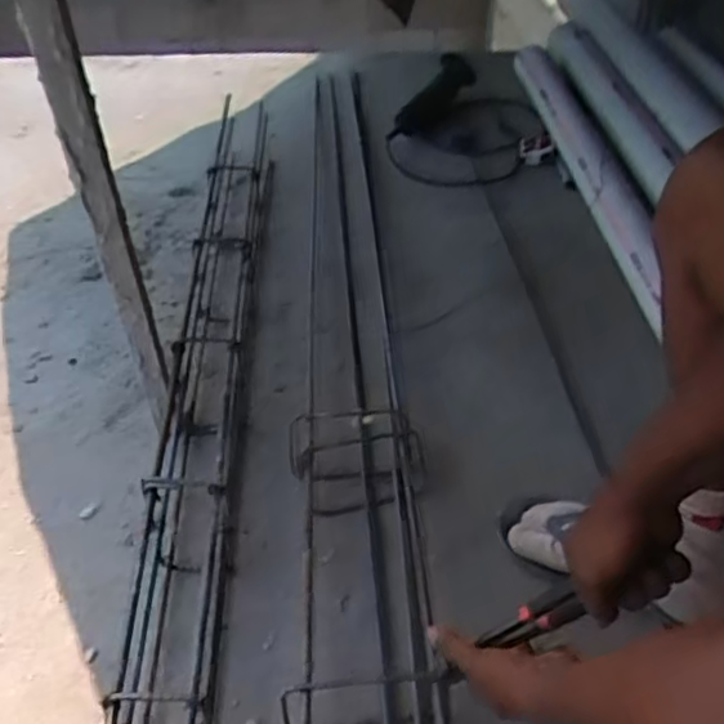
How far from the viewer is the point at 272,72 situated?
5.979 feet

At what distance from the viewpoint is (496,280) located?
1307 millimetres

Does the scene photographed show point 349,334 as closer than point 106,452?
No

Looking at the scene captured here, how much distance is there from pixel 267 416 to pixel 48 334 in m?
0.41

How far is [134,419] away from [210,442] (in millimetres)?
125

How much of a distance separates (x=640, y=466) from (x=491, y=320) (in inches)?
28.02

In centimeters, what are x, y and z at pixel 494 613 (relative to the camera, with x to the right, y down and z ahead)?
(15.5, 29.6, 90.2)

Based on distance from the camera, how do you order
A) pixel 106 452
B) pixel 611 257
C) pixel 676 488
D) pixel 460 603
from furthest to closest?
pixel 611 257 > pixel 106 452 > pixel 460 603 > pixel 676 488

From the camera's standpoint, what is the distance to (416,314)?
121.8 centimetres

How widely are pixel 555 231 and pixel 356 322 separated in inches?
16.99

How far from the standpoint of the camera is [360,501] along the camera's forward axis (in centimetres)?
94.8

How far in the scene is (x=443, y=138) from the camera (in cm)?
157.8

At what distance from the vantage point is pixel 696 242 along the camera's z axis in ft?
2.06

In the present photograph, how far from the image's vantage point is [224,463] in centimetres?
80.1

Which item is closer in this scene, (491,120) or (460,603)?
(460,603)

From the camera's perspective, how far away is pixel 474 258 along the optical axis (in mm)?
1356

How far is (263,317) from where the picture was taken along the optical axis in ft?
3.91

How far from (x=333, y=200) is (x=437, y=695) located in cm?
104.5

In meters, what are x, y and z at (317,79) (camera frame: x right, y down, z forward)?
(-0.111, -0.708, 1.923)

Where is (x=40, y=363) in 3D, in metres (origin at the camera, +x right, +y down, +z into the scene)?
(-0.486, 0.003, 1.160)

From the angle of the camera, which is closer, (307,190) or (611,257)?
(611,257)

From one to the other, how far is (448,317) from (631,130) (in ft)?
2.39

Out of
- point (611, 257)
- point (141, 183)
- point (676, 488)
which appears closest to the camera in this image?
point (676, 488)
